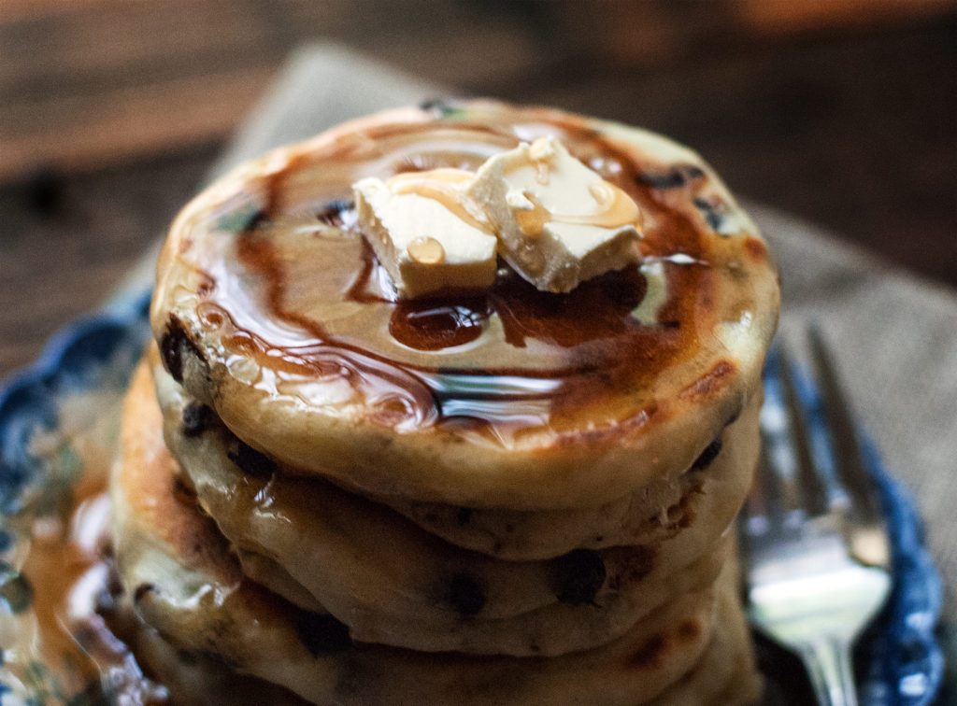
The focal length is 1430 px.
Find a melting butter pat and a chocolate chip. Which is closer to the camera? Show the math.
Melting butter pat: pixel (557, 215), depth ≈ 21.7 cm
Chocolate chip: pixel (672, 177), depth ≈ 24.4 cm
Depths: 21.7 < 24.4
Closer: melting butter pat
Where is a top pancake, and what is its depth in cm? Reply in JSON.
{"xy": [467, 360], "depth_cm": 20.5}
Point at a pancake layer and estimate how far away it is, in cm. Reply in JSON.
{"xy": [323, 653], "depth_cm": 22.1}
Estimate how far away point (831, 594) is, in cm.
26.5
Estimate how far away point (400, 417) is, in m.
0.200
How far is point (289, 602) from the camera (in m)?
0.225
